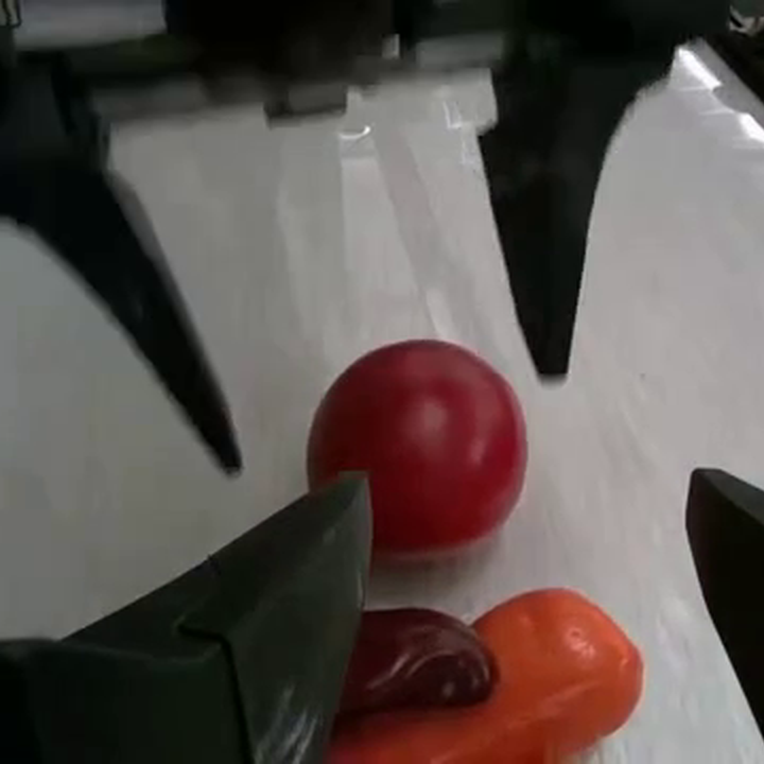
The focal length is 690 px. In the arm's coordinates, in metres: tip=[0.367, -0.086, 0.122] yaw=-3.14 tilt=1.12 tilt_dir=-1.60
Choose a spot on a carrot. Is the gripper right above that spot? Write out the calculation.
Carrot: pixel (569, 661)
Spot straight below the gripper: (489, 685)
Error right in the picture ≈ 0.022 m
Error up in the picture ≈ 0.009 m
Picture right, in the arm's axes = (cos(yaw), sin(yaw)) = (cos(-3.14), sin(-3.14)) = (-1.000, -0.002)
Picture up, in the arm's axes = (-sin(yaw), cos(yaw)) = (0.002, -1.000)
Move = error right × picture right + error up × picture up = 0.022 × (-1.000, -0.002) + 0.009 × (0.002, -1.000) = (-0.022, -0.009) m
Goal = tip + move = (0.367, -0.086) + (-0.022, -0.009) = (0.345, -0.095) m
Distance to move = √((-0.022)² + (-0.009)²) = 0.024 m
Lined up (within 0.02 m)? 0.024 ≥ 0.02, so no
